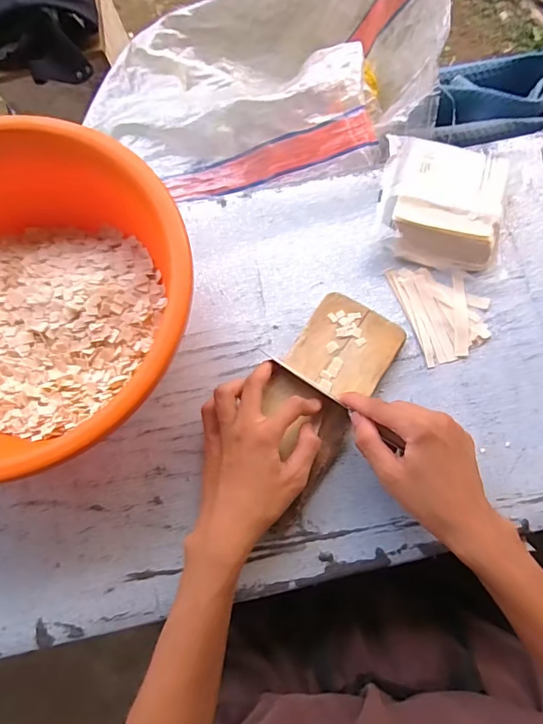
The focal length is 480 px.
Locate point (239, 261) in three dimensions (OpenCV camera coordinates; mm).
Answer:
(-34, -106, 510)

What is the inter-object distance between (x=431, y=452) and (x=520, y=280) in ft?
0.773

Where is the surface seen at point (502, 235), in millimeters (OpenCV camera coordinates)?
(242, -131, 500)

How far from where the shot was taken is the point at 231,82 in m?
0.648

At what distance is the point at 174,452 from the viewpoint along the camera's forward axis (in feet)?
1.502

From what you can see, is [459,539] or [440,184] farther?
[440,184]

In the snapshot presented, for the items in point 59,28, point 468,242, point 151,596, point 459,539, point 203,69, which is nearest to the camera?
point 459,539

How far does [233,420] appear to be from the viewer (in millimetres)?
413

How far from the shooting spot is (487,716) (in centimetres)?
32.4

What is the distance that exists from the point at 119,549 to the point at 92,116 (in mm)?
645

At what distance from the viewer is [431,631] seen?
1.523 ft

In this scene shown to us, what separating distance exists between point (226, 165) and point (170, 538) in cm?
47.5

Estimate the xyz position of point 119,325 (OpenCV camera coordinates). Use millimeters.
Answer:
(-144, -34, 459)

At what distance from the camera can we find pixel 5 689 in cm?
102.0

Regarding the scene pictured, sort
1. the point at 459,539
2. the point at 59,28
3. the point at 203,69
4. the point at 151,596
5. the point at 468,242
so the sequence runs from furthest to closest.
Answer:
the point at 59,28 > the point at 203,69 > the point at 468,242 > the point at 151,596 > the point at 459,539

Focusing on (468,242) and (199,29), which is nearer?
(468,242)

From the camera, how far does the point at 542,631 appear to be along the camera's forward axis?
1.075 ft

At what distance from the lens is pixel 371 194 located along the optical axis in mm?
524

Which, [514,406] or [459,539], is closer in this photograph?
[459,539]

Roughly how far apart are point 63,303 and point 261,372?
0.657ft

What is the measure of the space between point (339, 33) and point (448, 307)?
0.490 meters

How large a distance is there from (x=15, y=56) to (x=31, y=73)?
0.131 ft

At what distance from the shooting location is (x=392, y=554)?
1.369 feet
